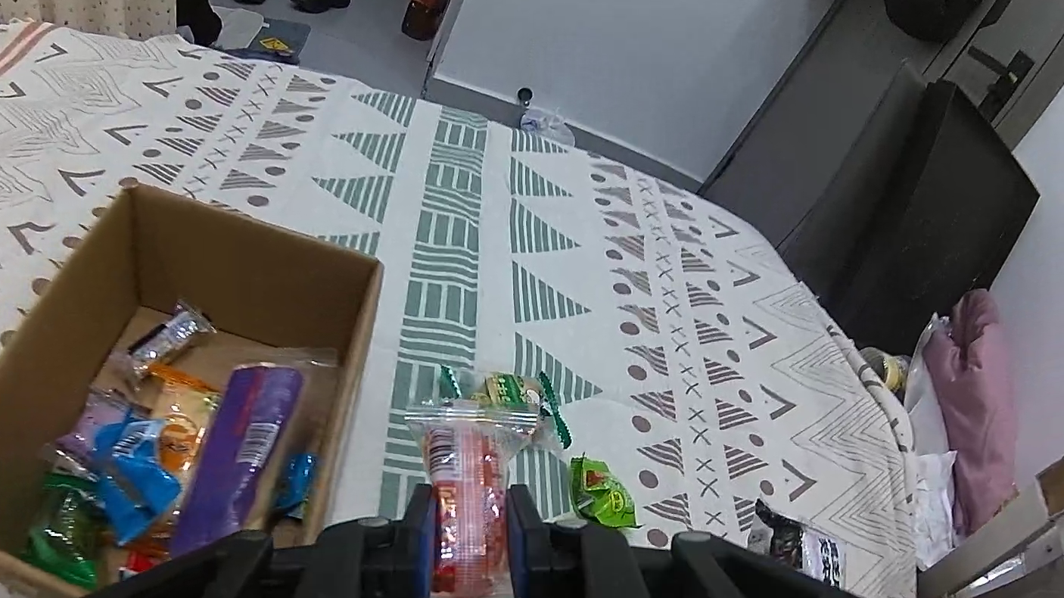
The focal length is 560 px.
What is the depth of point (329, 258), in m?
0.276
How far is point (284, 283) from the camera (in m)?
0.291
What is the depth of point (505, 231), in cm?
49.0
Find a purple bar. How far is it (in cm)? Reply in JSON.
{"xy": [259, 399], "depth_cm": 25.0}
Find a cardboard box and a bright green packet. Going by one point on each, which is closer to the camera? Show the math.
Cardboard box: at (272, 286), depth: about 29.3 cm
Bright green packet: at (600, 498), depth: about 33.1 cm
Depths: 29.3 < 33.1
Closer: cardboard box
